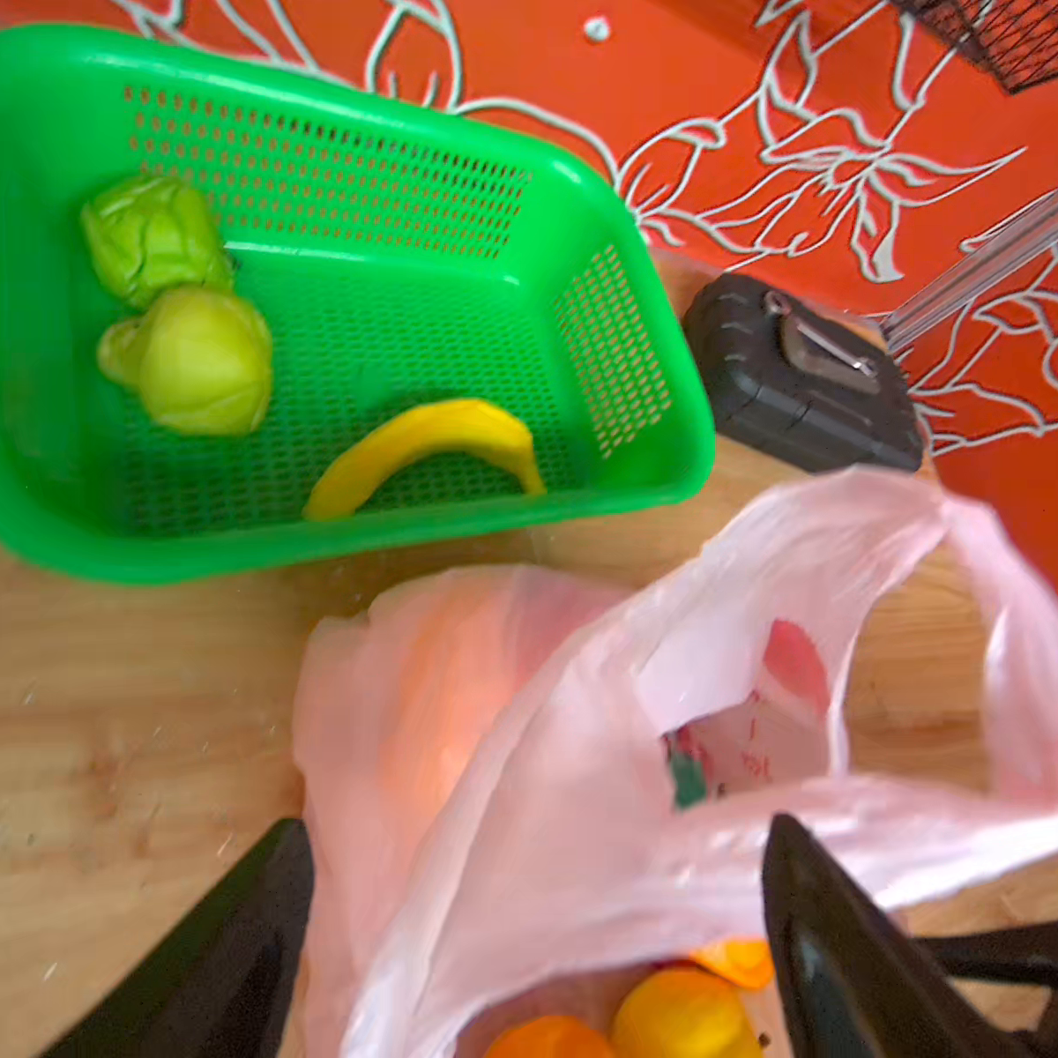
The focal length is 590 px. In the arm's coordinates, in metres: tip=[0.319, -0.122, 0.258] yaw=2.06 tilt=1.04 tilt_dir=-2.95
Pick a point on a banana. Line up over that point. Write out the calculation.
Banana: pixel (423, 439)
Where the gripper would land: (418, 854)
Offset right in the picture ≈ 0.028 m
Offset up in the picture ≈ 0.206 m
Picture right, in the arm's axes = (cos(yaw), sin(yaw)) = (cos(2.06), sin(2.06)) = (-0.470, 0.883)
Picture up, in the arm's axes = (-sin(yaw), cos(yaw)) = (-0.883, -0.470)
Move = offset right × picture right + offset up × picture up = 0.028 × (-0.470, 0.883) + 0.206 × (-0.883, -0.470) = (-0.195, -0.072) m
Goal = tip + move = (0.319, -0.122) + (-0.195, -0.072) = (0.124, -0.194) m
Distance to move = √((-0.195)² + (-0.072)²) = 0.208 m
Lined up already (within 0.02 m)? 0.208 ≥ 0.02, so no
